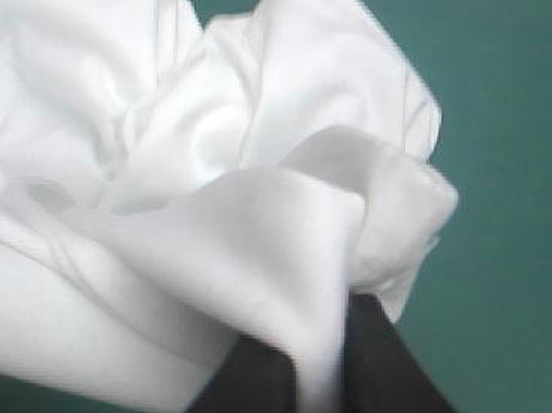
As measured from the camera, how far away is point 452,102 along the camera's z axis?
1.262 feet

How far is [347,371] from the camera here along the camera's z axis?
97 millimetres

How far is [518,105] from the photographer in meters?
0.38

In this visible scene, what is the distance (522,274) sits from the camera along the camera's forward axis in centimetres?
35.1

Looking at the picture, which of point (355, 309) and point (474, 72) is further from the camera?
point (474, 72)

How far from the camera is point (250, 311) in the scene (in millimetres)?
109

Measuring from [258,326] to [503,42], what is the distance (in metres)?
0.34

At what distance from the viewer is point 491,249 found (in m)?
0.35

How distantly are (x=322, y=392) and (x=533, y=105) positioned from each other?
1.046 feet

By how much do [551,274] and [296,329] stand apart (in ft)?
0.91

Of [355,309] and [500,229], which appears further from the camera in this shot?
[500,229]

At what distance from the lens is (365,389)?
0.295ft

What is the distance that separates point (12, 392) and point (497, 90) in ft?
0.91

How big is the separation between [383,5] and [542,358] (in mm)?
205

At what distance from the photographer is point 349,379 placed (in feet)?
0.31

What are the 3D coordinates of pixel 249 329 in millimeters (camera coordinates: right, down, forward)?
(-4, 17, 107)

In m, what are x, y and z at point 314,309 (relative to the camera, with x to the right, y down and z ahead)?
(0.006, 0.015, 0.108)

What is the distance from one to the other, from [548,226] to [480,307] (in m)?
0.06

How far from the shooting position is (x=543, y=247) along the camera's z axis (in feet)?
1.17

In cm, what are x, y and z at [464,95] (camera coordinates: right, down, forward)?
(10.0, -5.9, 38.6)
